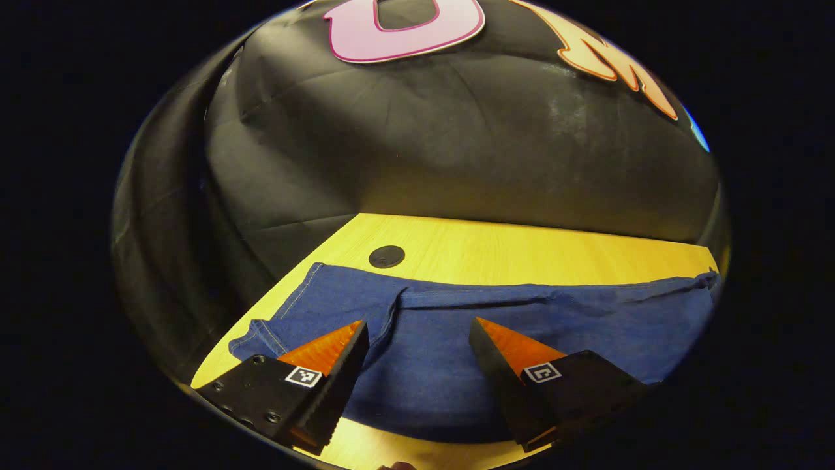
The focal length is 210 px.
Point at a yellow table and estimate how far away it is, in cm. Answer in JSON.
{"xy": [522, 245], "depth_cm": 29.0}
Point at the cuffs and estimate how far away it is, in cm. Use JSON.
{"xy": [274, 326], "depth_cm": 17.3}
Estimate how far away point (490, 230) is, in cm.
33.4
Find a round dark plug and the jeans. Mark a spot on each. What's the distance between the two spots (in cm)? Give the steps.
Round dark plug: pixel (386, 256), depth ≈ 29.9 cm
Jeans: pixel (526, 318), depth ≈ 16.5 cm
Gap in the image plane ≈ 15.8 cm
Depth gap = 29.9 - 16.5 = 13.4 cm
Straight-line distance = √(gap in the image plane² + depth gap²) = √(15.8² + 13.4²) = 20.7 cm
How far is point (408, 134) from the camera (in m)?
0.287
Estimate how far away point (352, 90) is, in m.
0.246
